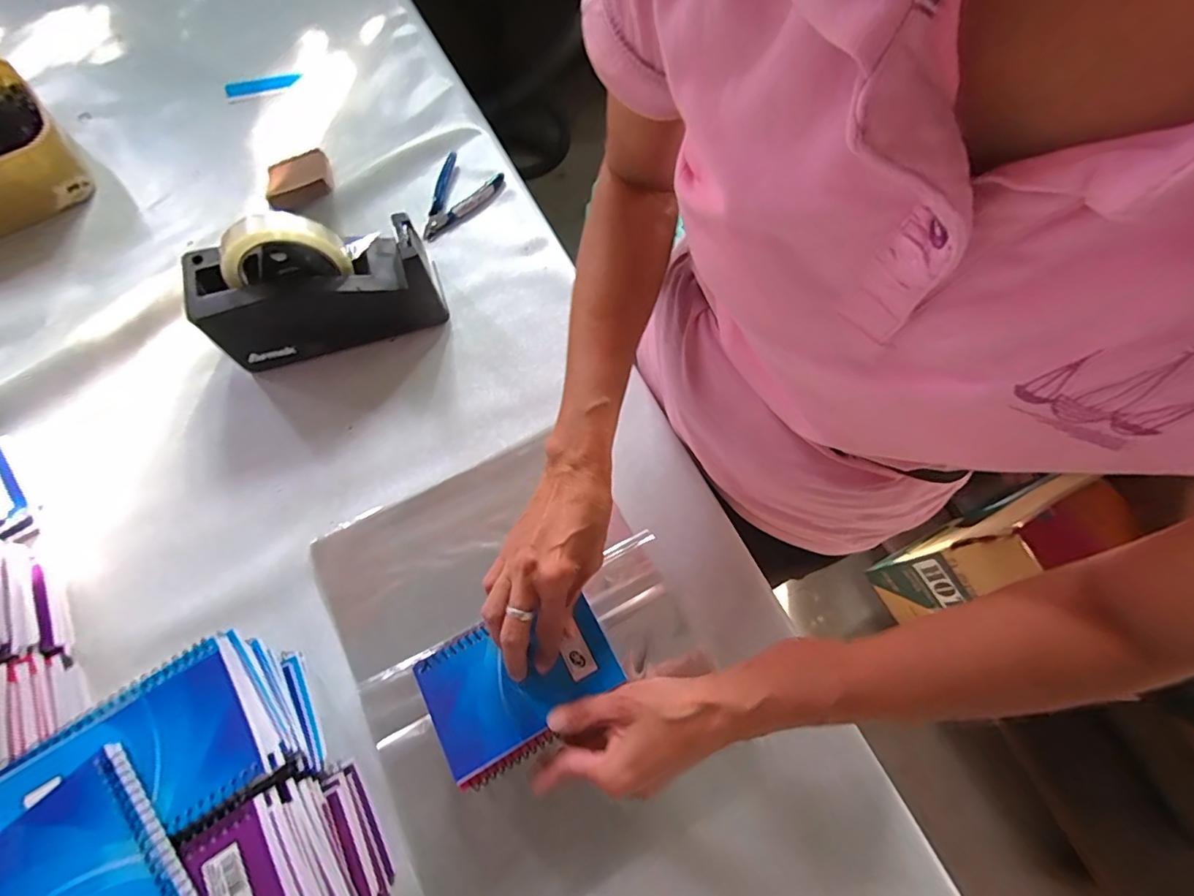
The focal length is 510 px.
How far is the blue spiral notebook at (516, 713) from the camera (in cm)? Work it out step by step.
Opposite edges: (434, 728), (606, 636)
Real size parallel to the image plane ≈ 13.9 cm
Size in the image = √((606 - 434)² + (728 - 636)²) = 195 px
Distance = focal length × real size / size in the image = 510 × 13.9 / 195 = 36.4 cm
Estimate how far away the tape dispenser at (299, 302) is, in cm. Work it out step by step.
Opposite edges: (186, 317), (436, 273)
Real size parallel to the image plane ≈ 23.6 cm
Size in the image = √((436 - 186)² + (317 - 273)²) = 254 px
Distance = focal length × real size / size in the image = 510 × 23.6 / 254 = 47.4 cm
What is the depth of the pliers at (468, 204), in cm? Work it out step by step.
Opposite edges: (451, 157), (425, 240)
Real size parallel to the image plane ≈ 10.2 cm
Size in the image = √((451 - 425)² + (240 - 157)²) = 87 px
Distance = focal length × real size / size in the image = 510 × 10.2 / 87 = 59.8 cm
